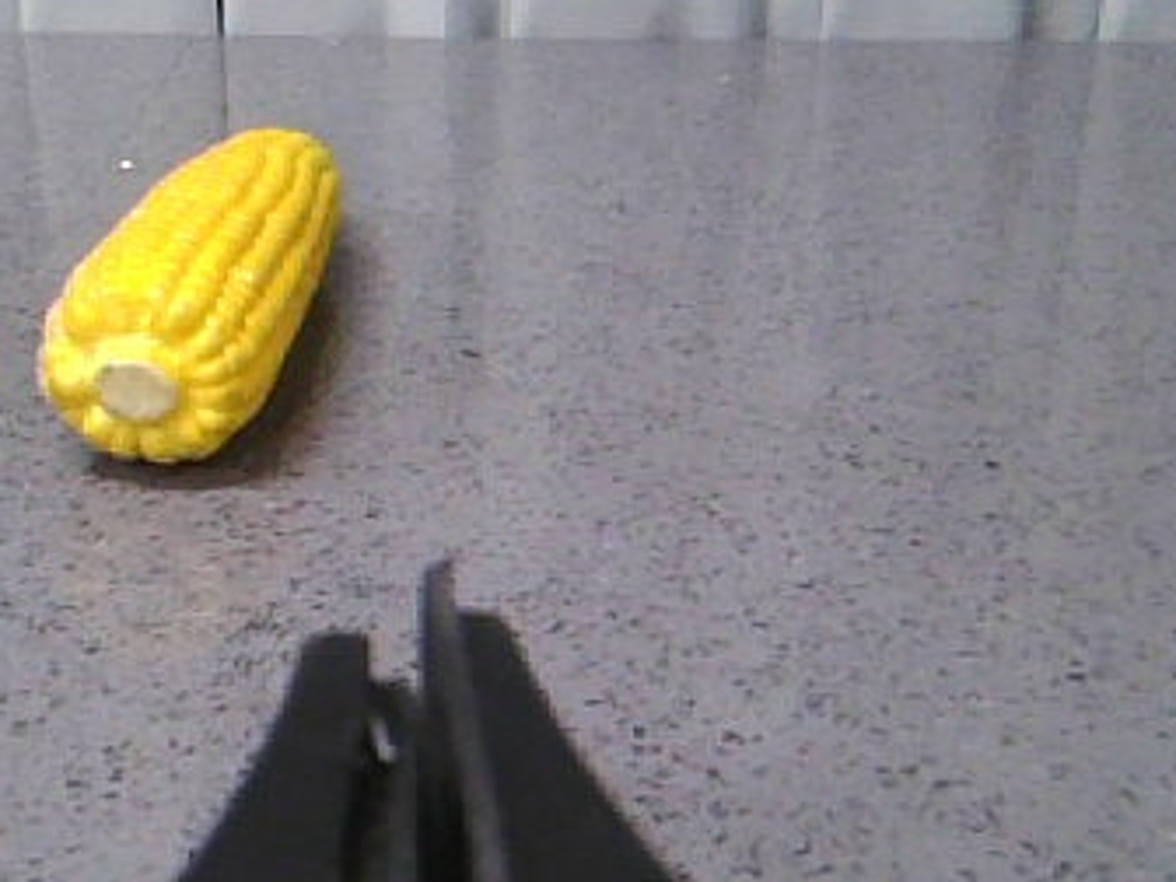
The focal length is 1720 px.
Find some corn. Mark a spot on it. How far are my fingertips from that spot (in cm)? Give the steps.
Where the fingertips would meet: at (421, 757), depth ≈ 11.7 cm
Corn: at (173, 323), depth ≈ 35.8 cm
Ahead = object depth − fingertip depth = 35.8 − 11.7 = 24.1 cm
Right of the fingertips ≈ -4.5 cm
Down from the fingertips ≈ -2.4 cm
Total distance = √(ahead² + right² + down²) = √(24.1² + (-4.5)² + (-2.4)²) = 24.6 cm
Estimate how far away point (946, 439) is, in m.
0.39
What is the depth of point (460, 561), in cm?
34.0
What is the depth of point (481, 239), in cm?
52.0
